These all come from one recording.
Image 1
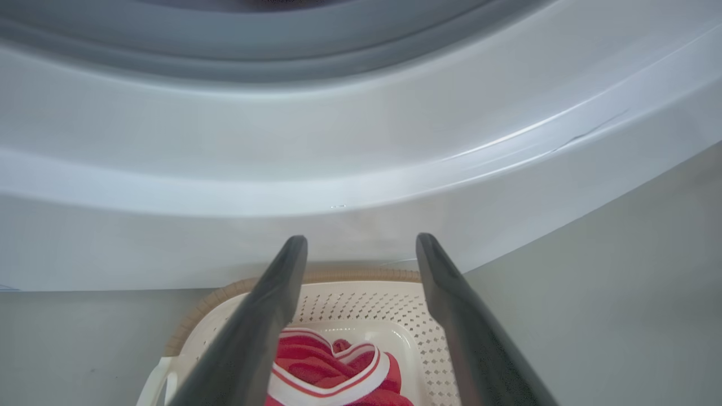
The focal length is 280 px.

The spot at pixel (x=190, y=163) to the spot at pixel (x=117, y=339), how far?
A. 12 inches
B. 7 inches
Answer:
A
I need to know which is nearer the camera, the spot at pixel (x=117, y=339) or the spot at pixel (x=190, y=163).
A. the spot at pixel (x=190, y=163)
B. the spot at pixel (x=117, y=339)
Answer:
A
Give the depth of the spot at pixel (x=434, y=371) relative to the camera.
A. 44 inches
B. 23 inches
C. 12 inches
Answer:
C
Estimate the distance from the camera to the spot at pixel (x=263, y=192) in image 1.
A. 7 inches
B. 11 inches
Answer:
A
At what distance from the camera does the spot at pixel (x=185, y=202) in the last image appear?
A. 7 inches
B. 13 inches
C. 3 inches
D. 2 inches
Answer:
A
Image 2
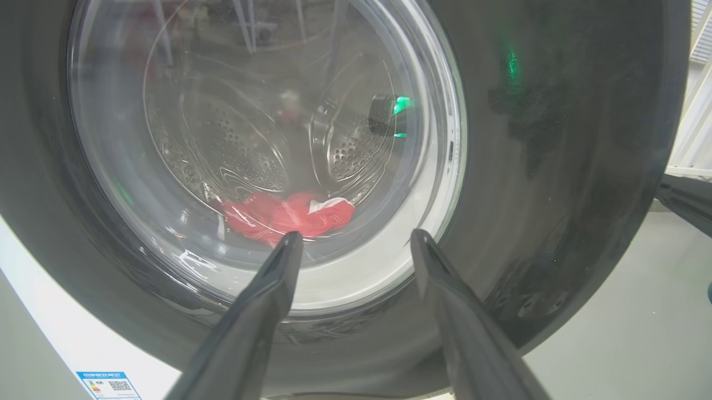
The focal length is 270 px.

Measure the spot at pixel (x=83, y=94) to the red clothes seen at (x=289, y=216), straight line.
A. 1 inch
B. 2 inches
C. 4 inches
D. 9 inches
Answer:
D
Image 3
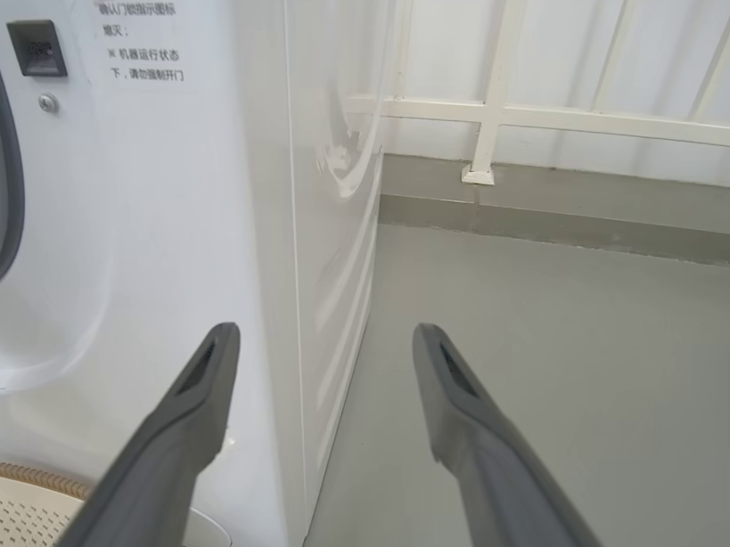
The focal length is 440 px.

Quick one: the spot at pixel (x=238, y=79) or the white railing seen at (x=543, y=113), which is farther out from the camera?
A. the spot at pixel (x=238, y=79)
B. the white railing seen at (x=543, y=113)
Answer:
B
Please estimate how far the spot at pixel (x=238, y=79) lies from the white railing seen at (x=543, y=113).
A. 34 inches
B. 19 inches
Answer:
A
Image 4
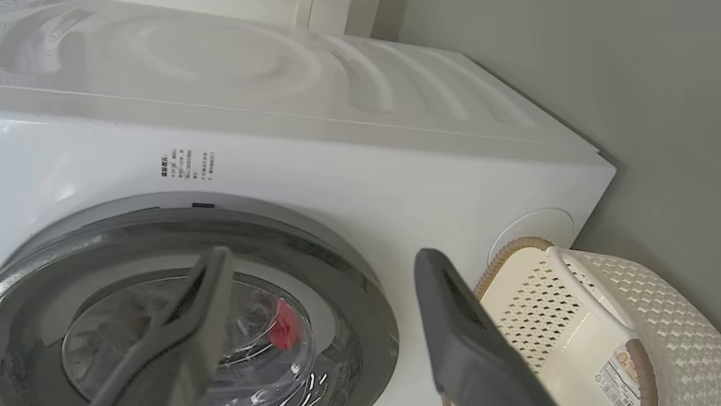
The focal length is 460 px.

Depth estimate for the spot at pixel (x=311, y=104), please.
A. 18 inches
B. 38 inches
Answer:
A
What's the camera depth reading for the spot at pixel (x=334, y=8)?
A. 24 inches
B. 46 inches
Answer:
B
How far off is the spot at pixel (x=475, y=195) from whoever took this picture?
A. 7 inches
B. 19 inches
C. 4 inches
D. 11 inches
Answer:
B
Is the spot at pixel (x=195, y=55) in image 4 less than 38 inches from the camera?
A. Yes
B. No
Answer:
A
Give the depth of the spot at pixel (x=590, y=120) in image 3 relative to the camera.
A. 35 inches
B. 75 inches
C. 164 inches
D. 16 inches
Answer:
A
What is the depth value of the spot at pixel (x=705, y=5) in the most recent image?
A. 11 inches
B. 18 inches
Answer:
B
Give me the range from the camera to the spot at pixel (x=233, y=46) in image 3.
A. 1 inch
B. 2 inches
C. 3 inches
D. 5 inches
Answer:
D
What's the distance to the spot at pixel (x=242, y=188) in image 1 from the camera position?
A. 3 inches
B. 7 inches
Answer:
B
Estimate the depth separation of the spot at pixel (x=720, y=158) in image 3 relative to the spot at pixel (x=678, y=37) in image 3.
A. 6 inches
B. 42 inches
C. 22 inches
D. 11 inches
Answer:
A
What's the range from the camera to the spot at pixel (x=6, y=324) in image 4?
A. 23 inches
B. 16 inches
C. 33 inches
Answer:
B
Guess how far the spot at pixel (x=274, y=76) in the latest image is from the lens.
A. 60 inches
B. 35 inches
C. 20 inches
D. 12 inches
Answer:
C
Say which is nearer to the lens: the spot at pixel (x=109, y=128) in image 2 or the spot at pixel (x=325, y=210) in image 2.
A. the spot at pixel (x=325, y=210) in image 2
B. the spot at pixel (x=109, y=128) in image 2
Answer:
B
